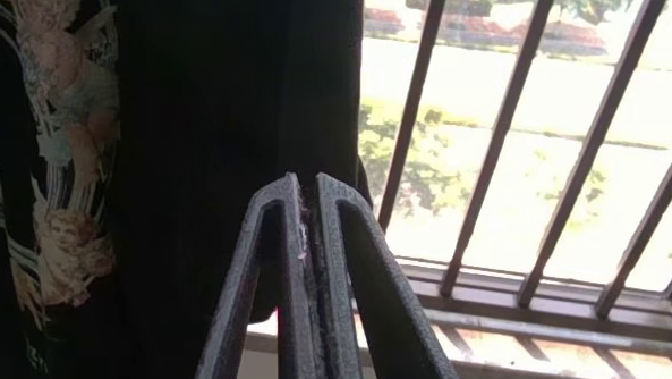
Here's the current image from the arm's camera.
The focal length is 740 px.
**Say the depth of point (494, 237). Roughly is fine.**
Looks like 121 centimetres.

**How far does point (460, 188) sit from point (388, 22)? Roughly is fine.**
Around 30 centimetres, point to point.

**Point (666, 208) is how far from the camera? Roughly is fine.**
Somewhere near 112 centimetres.

